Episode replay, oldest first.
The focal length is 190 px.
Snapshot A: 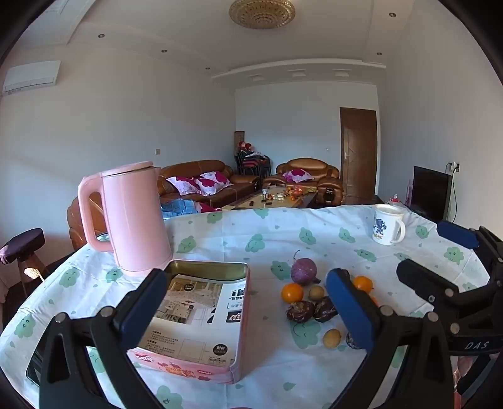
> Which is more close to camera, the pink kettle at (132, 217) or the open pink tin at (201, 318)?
the open pink tin
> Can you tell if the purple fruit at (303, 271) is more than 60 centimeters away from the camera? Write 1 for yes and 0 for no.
0
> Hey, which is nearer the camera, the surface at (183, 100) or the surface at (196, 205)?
the surface at (196, 205)
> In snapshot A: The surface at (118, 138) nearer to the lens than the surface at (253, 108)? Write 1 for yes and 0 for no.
1
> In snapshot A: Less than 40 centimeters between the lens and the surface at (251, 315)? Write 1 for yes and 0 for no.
1
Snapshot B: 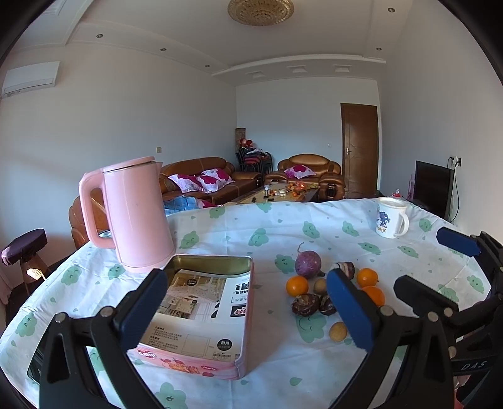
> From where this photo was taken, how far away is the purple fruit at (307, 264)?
30 centimeters
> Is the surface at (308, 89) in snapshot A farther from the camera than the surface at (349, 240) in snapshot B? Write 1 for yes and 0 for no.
1
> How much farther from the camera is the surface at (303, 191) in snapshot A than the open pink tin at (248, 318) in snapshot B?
207 centimeters
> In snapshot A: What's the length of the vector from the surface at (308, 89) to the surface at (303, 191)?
308 centimeters
